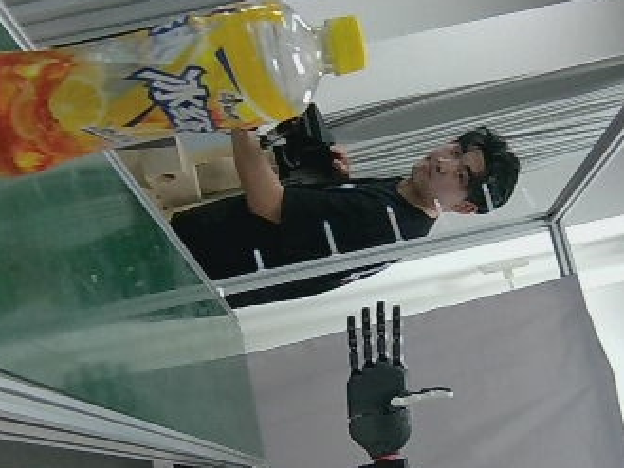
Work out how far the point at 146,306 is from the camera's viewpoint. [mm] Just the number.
878
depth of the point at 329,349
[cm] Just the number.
194.8
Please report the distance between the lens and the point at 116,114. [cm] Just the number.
48.9
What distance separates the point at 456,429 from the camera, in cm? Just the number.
186.2
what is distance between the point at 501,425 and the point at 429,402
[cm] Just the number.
16.3
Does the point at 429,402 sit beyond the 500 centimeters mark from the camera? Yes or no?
no
